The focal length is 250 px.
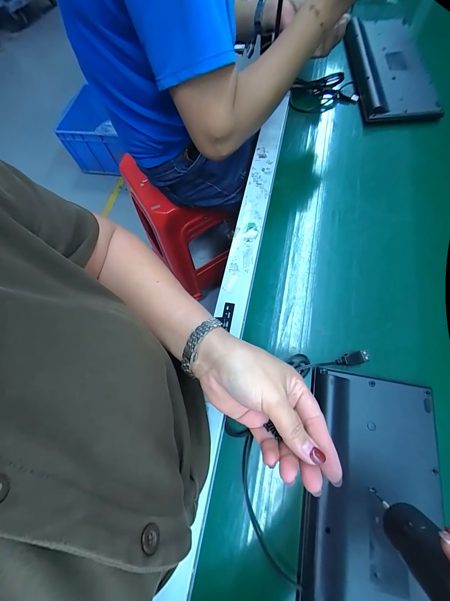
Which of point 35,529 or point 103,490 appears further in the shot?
point 103,490

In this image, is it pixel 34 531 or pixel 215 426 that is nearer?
pixel 34 531

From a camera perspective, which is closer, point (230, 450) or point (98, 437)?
point (98, 437)

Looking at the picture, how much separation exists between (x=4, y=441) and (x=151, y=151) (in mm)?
551

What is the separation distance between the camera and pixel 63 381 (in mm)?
149

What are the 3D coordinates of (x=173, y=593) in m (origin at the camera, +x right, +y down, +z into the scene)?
(-0.048, 0.276, 0.240)

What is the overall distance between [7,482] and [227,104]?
0.474 metres

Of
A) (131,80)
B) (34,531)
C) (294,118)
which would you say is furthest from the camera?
(294,118)

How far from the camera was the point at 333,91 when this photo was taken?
18.26 inches

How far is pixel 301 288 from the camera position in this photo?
0.340 metres

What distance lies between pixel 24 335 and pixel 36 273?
1.75 inches

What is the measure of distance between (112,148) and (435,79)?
1406 mm

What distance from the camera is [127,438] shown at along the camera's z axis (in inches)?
6.57

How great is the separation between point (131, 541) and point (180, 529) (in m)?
0.037

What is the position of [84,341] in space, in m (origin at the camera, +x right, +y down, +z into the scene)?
(-0.095, 0.027, 0.170)

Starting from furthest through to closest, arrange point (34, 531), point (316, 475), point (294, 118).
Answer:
point (294, 118) > point (316, 475) > point (34, 531)

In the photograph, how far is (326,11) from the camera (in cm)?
31.6

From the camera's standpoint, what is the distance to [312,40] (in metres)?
0.341

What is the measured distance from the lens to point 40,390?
0.138 meters

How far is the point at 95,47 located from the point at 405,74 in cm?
51.8

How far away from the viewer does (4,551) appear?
10.9 centimetres

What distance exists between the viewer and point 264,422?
0.237 metres

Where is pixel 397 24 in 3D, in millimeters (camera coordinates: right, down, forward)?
(341, -543, 482)
